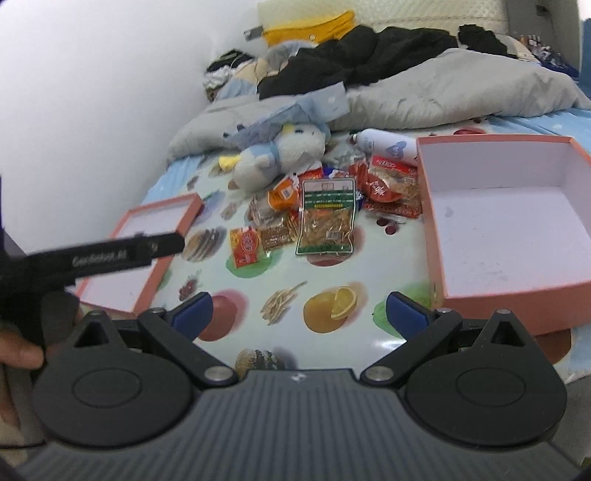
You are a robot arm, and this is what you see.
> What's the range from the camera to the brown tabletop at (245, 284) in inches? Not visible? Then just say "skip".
skip
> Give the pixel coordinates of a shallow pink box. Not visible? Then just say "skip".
(153, 283)
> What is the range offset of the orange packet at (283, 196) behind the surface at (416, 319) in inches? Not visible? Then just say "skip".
Looks like 18.4 inches.
